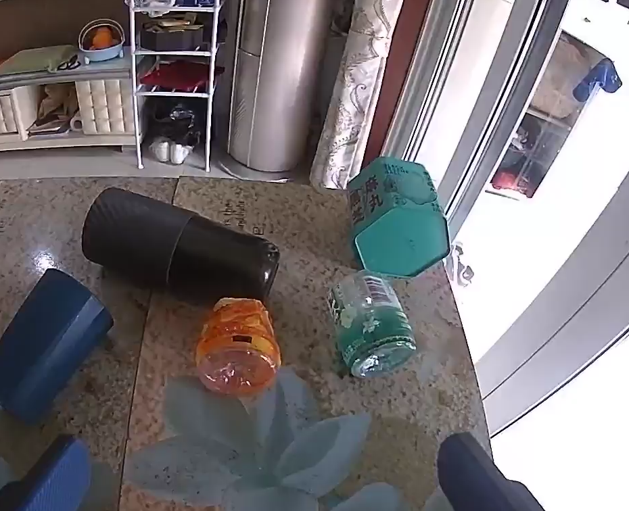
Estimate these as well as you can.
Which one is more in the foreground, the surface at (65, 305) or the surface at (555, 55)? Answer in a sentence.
The surface at (65, 305) is closer to the camera.
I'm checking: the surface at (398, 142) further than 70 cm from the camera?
yes
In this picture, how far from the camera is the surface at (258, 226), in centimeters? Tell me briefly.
46.7 cm from the camera.
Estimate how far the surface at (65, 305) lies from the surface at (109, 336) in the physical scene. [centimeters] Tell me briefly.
7.1 cm or so.
